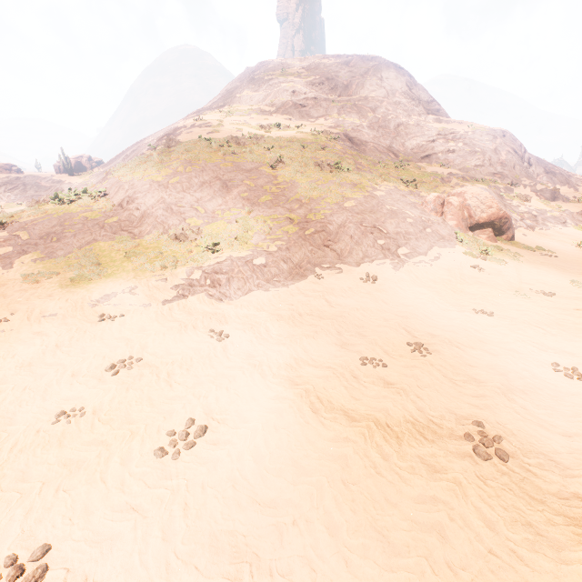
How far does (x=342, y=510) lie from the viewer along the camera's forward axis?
3.78 metres

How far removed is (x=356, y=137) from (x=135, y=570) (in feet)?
116

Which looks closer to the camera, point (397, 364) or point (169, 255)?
point (397, 364)

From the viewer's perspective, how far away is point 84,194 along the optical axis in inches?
545

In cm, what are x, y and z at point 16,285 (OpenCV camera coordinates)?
(-868, -16, 921)

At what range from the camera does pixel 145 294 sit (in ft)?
29.8

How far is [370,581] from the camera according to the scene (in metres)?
3.12

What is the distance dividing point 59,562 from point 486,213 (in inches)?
794

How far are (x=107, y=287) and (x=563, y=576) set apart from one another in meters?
10.8

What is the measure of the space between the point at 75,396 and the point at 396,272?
1106 centimetres

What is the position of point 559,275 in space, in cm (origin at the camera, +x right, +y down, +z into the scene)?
(1198, -67, 1298)

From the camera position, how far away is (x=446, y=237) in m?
15.3

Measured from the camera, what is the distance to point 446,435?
4930 mm

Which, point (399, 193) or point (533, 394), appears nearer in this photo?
point (533, 394)

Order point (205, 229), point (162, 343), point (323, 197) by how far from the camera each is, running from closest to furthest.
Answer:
point (162, 343) → point (205, 229) → point (323, 197)

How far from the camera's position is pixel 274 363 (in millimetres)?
6734

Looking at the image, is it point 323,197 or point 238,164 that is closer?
point 323,197

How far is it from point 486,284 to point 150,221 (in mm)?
14199

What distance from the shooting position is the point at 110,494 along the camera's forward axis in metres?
3.95

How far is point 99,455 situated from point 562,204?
1496 inches

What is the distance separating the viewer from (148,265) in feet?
33.2

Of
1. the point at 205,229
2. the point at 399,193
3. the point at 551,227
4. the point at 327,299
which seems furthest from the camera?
the point at 551,227

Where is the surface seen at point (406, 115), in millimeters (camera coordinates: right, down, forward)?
(15041, -22709, 37750)
